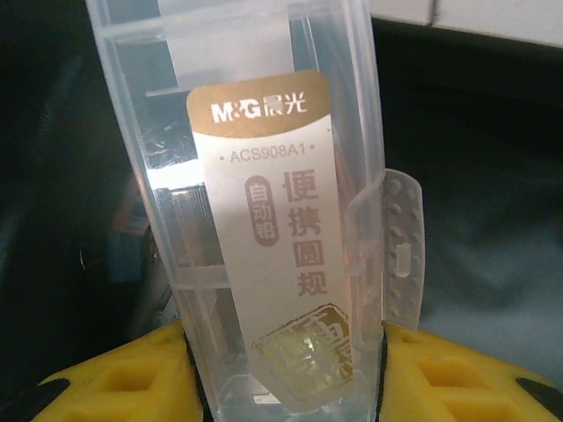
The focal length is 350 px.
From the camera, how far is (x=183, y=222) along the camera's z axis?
0.07 meters

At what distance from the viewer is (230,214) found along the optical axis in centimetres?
6.9

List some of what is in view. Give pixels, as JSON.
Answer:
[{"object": "clear packet", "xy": [281, 221]}]

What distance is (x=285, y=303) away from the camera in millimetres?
73

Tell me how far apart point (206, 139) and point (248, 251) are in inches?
0.93

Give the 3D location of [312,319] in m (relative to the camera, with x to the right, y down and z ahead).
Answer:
(0.007, 0.022, 0.074)

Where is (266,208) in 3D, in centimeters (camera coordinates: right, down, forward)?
(-0.3, -0.1, 6.8)

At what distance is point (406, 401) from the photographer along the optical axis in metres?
0.06

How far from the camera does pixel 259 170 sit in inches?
2.58

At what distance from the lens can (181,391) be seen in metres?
0.07

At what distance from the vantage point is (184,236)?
71 millimetres

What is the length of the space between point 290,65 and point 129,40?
0.095 feet

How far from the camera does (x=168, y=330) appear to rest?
0.275 feet
